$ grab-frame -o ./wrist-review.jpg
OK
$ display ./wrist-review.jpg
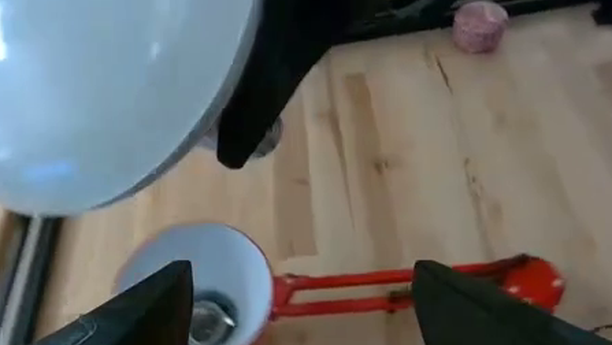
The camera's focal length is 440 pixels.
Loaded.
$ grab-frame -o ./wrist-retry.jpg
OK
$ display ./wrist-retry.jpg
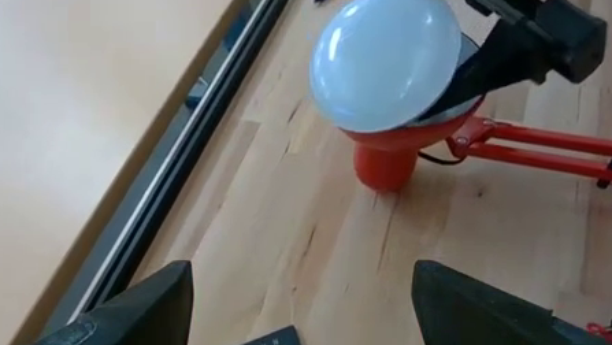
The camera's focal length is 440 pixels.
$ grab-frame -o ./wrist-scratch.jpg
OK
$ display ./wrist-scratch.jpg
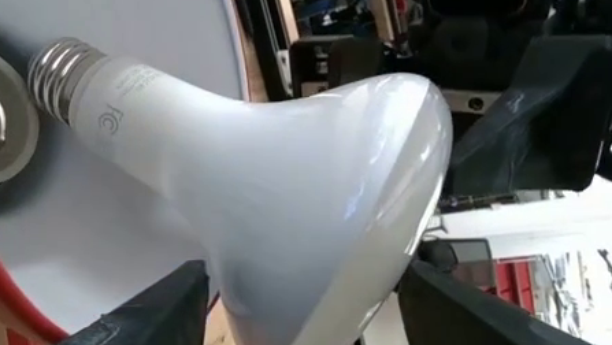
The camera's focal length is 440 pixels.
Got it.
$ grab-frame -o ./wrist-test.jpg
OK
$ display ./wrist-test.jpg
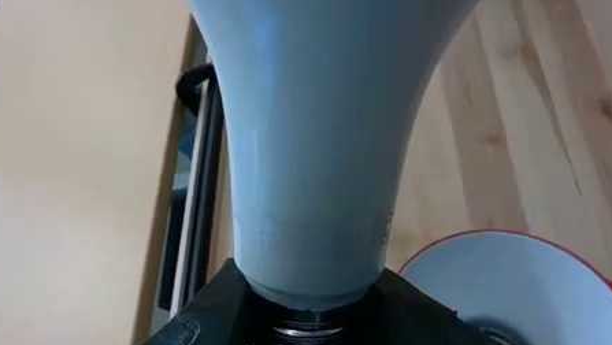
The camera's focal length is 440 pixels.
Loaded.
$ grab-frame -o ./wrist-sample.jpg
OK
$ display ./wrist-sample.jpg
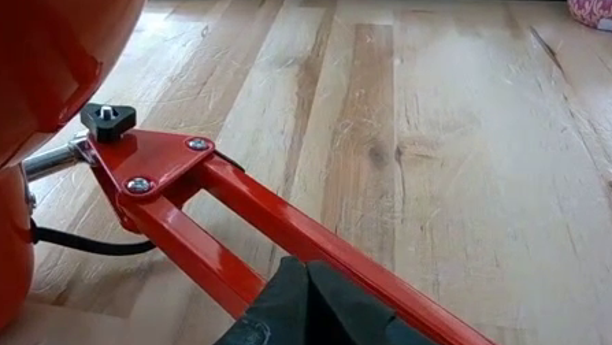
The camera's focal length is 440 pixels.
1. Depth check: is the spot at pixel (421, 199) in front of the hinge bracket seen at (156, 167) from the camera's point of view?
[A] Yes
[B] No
B
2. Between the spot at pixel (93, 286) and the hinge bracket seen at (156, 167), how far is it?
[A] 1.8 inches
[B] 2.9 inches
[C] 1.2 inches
A
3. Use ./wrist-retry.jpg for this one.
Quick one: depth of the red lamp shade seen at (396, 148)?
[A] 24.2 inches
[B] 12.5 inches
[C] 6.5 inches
B
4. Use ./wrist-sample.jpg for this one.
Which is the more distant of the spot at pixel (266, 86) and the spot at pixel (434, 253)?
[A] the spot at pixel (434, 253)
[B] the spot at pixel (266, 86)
B
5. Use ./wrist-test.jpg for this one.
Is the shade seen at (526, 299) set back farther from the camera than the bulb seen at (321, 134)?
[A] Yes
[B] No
A
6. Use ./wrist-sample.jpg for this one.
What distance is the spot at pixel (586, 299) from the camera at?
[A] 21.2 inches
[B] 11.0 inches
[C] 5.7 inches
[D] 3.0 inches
C
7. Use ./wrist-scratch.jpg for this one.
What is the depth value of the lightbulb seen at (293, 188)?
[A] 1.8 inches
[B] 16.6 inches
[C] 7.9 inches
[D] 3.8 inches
D
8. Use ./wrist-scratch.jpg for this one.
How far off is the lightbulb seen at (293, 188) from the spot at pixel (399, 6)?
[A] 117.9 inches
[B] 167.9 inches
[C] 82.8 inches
C
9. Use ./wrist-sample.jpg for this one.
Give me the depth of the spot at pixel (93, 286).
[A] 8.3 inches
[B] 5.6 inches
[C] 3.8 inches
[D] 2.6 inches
B
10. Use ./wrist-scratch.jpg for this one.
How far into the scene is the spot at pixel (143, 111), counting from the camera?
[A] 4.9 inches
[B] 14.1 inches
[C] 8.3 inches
A
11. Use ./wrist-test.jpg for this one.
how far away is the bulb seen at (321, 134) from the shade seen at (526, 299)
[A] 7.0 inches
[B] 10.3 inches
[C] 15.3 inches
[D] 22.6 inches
B
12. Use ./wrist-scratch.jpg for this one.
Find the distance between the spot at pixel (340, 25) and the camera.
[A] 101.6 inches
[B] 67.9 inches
A
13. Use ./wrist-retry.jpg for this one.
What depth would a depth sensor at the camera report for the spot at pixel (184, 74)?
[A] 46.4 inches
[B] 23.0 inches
B
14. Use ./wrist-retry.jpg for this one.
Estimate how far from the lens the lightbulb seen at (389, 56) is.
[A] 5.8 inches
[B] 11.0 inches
B
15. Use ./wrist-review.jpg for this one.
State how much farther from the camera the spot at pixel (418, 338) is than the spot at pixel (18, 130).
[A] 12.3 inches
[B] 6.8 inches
A
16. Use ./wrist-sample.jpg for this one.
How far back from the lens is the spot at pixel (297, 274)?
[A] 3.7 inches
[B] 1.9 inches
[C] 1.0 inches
A
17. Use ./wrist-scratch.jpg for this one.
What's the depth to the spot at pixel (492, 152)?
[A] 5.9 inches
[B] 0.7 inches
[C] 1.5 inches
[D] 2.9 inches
A
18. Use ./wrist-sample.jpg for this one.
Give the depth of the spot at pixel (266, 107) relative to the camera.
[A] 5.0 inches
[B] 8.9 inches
B
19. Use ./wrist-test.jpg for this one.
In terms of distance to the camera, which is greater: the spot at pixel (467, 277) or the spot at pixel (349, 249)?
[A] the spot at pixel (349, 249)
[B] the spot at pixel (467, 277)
B
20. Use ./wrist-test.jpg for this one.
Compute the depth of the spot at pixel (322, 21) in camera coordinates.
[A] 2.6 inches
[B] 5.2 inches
A
